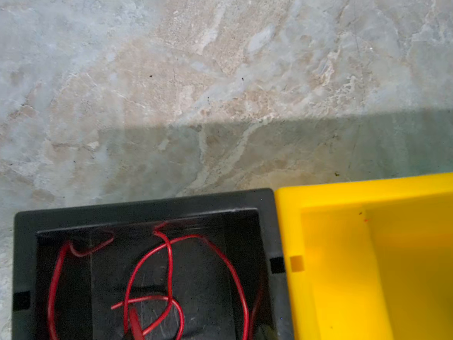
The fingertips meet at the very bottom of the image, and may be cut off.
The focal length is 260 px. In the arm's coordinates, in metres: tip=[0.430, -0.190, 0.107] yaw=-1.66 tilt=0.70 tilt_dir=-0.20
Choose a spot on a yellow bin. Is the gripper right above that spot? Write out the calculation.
Yellow bin: at (376, 186)
Where the gripper would land: (183, 296)
Offset right in the image: about 0.097 m
Offset up in the image: about 0.060 m
Image right, in the arm's axes = (cos(yaw), sin(yaw)) = (cos(-1.66), sin(-1.66)) = (-0.089, -0.996)
Image up, in the arm's axes = (-sin(yaw), cos(yaw)) = (0.996, -0.089)
Move = offset right * image right + offset up * image up = 0.097 * (-0.089, -0.996) + 0.060 * (0.996, -0.089) = (0.051, -0.102) m
New position = tip + move = (0.430, -0.190) + (0.051, -0.102) = (0.481, -0.292) m
Length of the move = sqrt(0.051^2 + (-0.102)^2) = 0.114 m
Lined up (within 0.02 m)? 0.114 >= 0.02, so no
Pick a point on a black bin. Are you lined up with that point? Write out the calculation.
Black bin: at (138, 207)
Where the gripper would land: (183, 296)
Offset right in the image: about -0.024 m
Offset up in the image: about 0.047 m
Image right, in the arm's axes = (cos(yaw), sin(yaw)) = (cos(-1.66), sin(-1.66)) = (-0.089, -0.996)
Image up, in the arm's axes = (-sin(yaw), cos(yaw)) = (0.996, -0.089)
Move = offset right * image right + offset up * image up = -0.024 * (-0.089, -0.996) + 0.047 * (0.996, -0.089) = (0.049, 0.020) m
New position = tip + move = (0.430, -0.190) + (0.049, 0.020) = (0.479, -0.170) m
Length of the move = sqrt(0.049^2 + 0.020^2) = 0.053 m
Lined up (within 0.02 m)? 0.053 >= 0.02, so no
